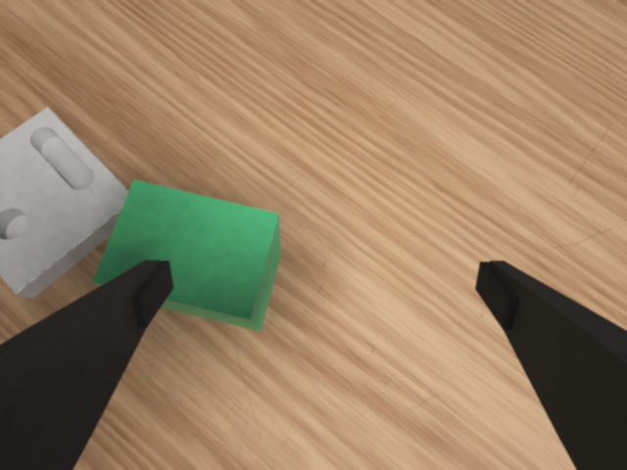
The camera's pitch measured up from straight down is 18°.
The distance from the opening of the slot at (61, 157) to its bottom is 1 cm.
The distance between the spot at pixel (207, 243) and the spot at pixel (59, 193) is 11 cm.
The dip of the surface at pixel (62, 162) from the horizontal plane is 0°.
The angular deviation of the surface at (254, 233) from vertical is 90°.
